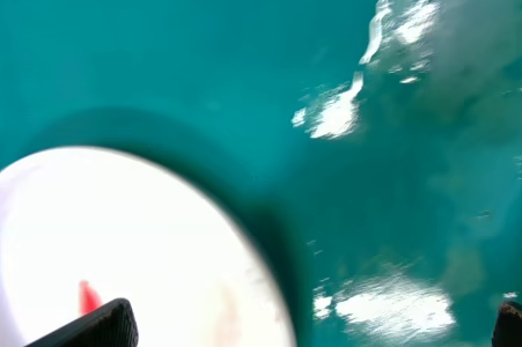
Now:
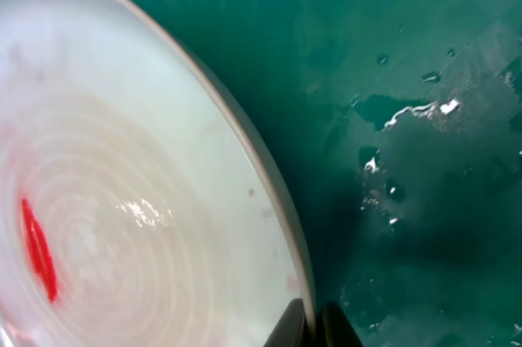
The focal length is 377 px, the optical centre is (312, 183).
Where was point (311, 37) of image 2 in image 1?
out of view
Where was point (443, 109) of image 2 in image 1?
out of view
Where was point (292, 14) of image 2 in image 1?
out of view
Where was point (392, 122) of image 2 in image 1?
out of view
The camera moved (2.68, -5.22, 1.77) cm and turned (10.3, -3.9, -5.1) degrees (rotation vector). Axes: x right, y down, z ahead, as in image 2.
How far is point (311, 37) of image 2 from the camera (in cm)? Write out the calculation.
In image 1: out of view, so can't triangulate
Depth by eye ≈ 13.1 cm
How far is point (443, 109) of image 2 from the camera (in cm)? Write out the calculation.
In image 1: out of view, so can't triangulate
Depth by eye ≈ 11.9 cm
